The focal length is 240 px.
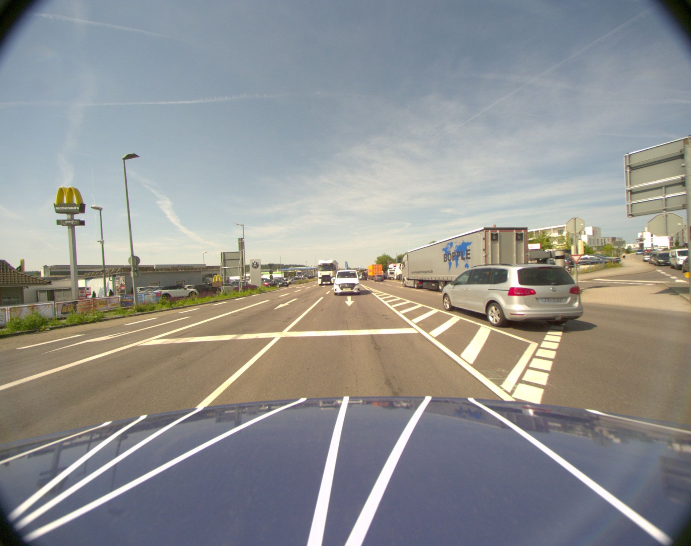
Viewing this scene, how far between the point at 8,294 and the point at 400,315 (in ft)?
89.4

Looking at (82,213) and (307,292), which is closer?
(307,292)

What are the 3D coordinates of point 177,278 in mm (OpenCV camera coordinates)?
(-24447, 376, 35130)

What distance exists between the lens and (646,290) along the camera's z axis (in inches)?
524

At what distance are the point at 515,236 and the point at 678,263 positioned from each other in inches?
958

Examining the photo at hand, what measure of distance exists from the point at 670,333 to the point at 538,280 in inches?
164

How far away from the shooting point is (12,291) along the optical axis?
57.0 ft

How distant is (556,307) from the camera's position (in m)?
5.02

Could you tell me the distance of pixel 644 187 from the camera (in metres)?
10.1

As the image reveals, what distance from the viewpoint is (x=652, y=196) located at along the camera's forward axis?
9.96m

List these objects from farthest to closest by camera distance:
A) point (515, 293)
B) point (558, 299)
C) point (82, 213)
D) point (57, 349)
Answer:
point (82, 213) > point (57, 349) > point (515, 293) > point (558, 299)

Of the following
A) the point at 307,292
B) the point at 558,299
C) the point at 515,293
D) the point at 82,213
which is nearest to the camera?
the point at 558,299

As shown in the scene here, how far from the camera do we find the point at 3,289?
1705 centimetres

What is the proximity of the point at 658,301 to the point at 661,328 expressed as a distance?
20.9 ft

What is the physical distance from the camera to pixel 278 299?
58.6 feet

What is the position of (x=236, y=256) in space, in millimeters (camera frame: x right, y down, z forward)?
(-10881, -1886, 23879)

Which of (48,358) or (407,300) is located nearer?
(48,358)

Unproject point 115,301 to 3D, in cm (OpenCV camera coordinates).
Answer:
(-1758, 197, 1841)

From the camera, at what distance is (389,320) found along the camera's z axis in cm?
854

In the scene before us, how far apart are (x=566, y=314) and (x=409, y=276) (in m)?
22.0

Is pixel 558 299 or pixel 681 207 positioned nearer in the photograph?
pixel 558 299

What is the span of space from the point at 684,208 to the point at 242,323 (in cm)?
1724

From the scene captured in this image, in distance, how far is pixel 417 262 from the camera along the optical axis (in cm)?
2403
